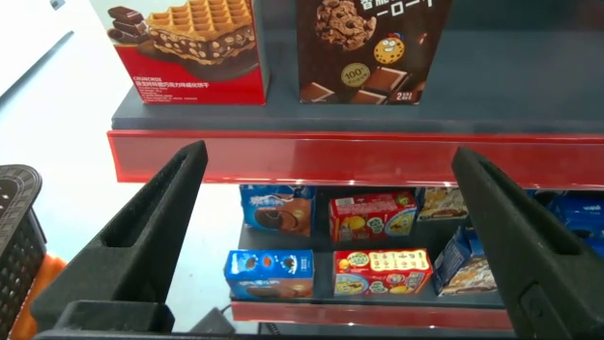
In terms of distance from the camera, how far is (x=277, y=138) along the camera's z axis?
0.752ft

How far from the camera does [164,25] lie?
0.200 m

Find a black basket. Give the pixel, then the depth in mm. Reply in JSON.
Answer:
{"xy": [14, 227], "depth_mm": 246}

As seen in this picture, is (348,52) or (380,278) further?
(380,278)

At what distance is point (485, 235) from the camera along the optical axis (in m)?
0.103

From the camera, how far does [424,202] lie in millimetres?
580

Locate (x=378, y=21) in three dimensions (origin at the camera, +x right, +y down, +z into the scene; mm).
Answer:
(47, -91, 193)

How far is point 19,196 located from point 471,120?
1.211ft

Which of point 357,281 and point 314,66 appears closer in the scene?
point 314,66

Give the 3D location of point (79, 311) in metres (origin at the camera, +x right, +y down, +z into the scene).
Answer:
(-0.044, 0.028, 0.062)

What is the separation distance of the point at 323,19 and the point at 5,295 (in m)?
0.325

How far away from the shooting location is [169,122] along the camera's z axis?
0.764 feet

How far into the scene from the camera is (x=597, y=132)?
0.727 ft

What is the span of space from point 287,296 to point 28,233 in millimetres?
350

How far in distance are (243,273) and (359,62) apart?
1.224 ft

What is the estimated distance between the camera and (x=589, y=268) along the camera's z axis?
7.2cm

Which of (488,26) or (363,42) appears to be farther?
(488,26)

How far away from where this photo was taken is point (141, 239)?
0.081 m
